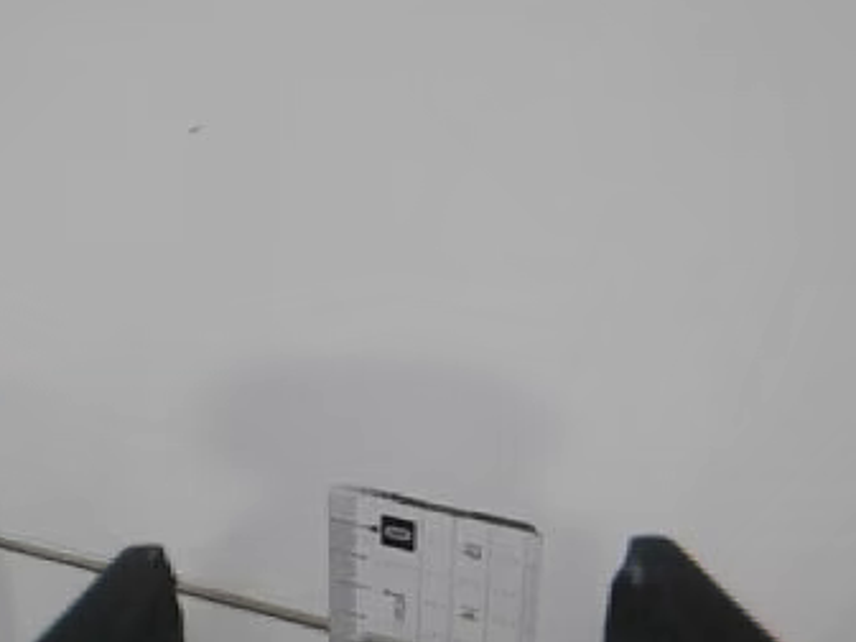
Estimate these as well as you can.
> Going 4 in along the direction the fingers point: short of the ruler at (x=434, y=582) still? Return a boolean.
false
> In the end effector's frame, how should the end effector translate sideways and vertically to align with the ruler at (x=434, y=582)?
0.3 in right, then 1.4 in down
